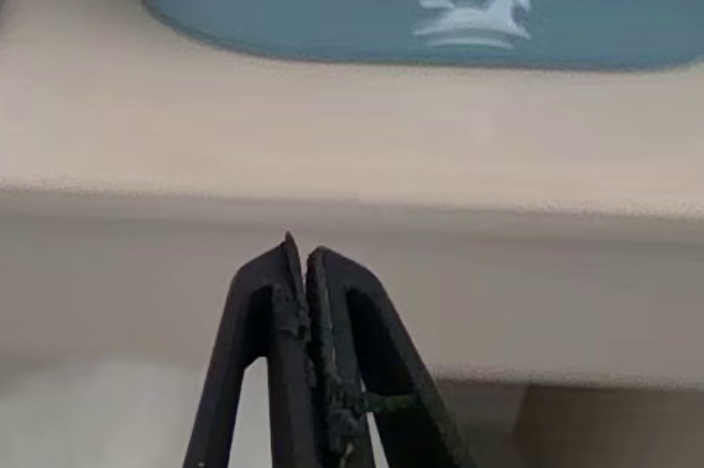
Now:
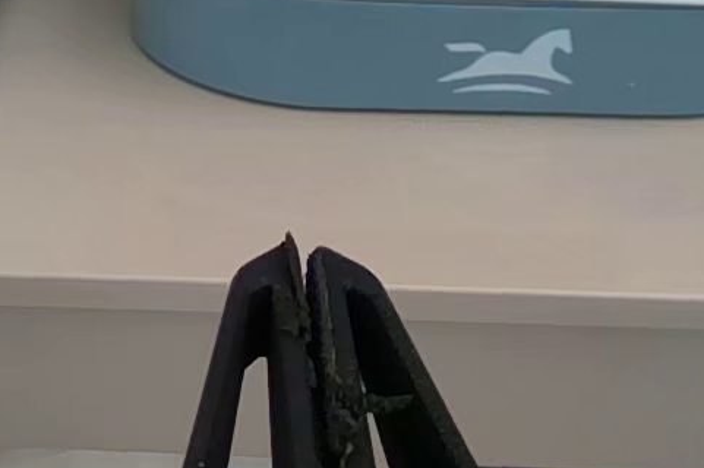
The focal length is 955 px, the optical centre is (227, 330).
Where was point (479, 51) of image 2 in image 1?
[448, 7]
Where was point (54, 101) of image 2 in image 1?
[71, 50]
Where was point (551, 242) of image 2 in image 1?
[506, 165]
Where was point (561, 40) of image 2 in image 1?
out of view
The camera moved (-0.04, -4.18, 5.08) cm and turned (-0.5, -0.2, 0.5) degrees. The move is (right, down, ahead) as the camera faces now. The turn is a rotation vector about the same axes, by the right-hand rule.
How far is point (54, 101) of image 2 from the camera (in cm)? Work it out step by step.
In image 1: (71, 50)
Lens distortion: small
Corrected for the turn = (71, 50) rotated by (0.5, 0.2, -0.5) degrees = (72, 42)
Parallax in y = 42 - 101 = -59 px
Pixels from centre = 42 - 330 = -288 px
Depth = (focal length · move down - pixels from centre · move ahead) / parallax = (955 · (-4.18) - (-288) · 5.08) / (-59) = (-3991.9 - (-1463.04)) / (-59) = -2528.86 / (-59) = 42.9 cm
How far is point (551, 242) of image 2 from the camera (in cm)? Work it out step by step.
In image 1: (506, 165)
Lens distortion: small
Corrected for the turn = (506, 165) rotated by (0.5, 0.2, -0.5) degrees = (509, 154)
Parallax in y = 154 - 242 = -88 px
Pixels from centre = 154 - 330 = -176 px
Depth = (focal length · move down - pixels from centre · move ahead) / parallax = (955 · (-4.18) - (-176) · 5.08) / (-88) = (-3991.9 - (-894.08)) / (-88) = -3097.82 / (-88) = 35.2 cm
